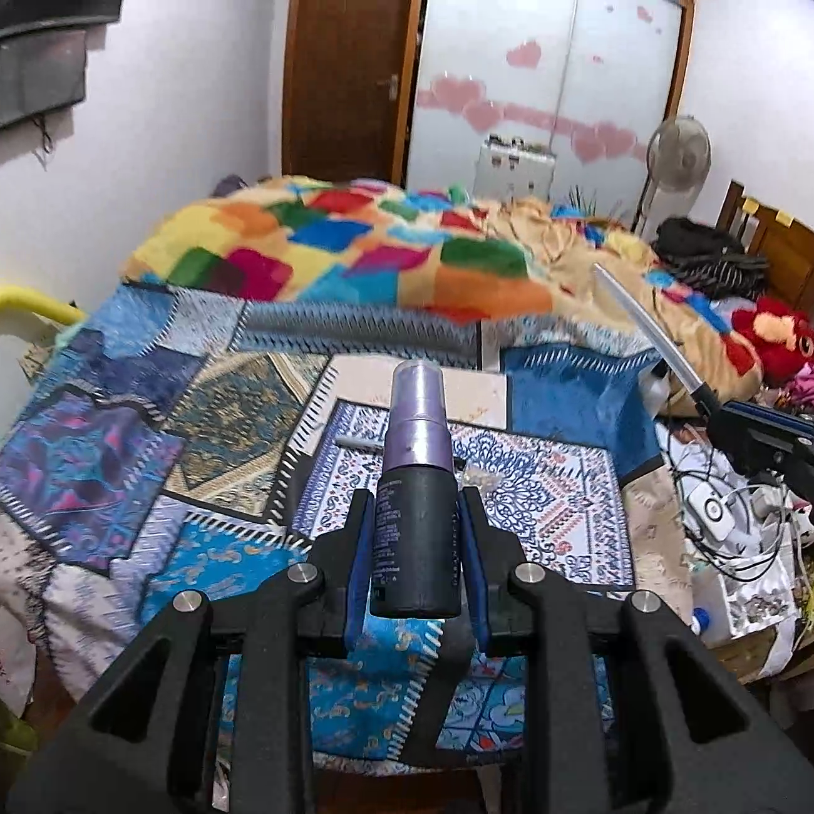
### what depth is the dark spray bottle at
Measure in cm. Roughly is fine.
9 centimetres

